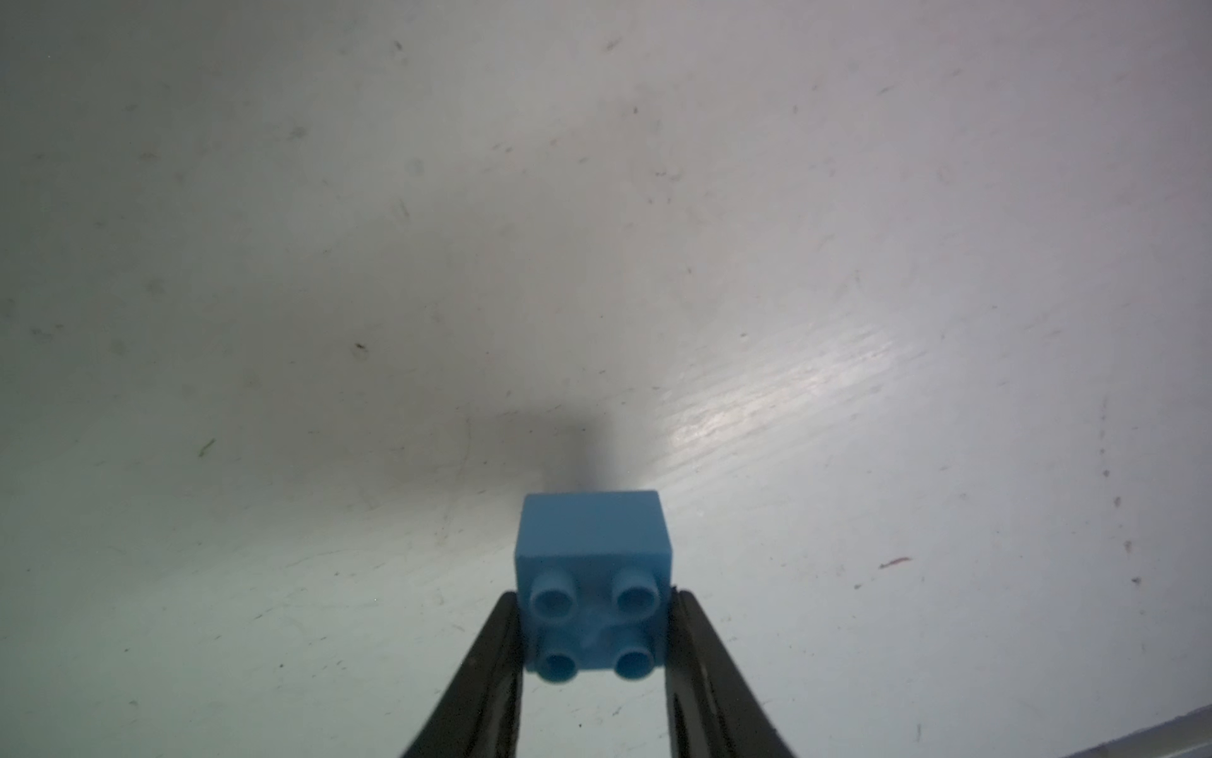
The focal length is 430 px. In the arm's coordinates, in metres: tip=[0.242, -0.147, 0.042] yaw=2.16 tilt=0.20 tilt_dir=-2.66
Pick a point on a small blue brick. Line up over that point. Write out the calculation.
Small blue brick: at (594, 564)
Going straight down, the gripper lands at: (600, 614)
Offset right in the picture ≈ -0.001 m
Offset up in the picture ≈ 0.016 m
Picture right, in the arm's axes = (cos(yaw), sin(yaw)) = (cos(2.16), sin(2.16)) = (-0.556, 0.831)
Picture up, in the arm's axes = (-sin(yaw), cos(yaw)) = (-0.831, -0.556)
Move = offset right × picture right + offset up × picture up = -0.001 × (-0.556, 0.831) + 0.016 × (-0.831, -0.556) = (-0.013, -0.010) m
New position = tip + move = (0.242, -0.147) + (-0.013, -0.010) = (0.229, -0.157) m
Length of the move = √((-0.013)² + (-0.010)²) = 0.016 m
Lined up before moving (within 0.02 m)? 0.016 < 0.02, so yes
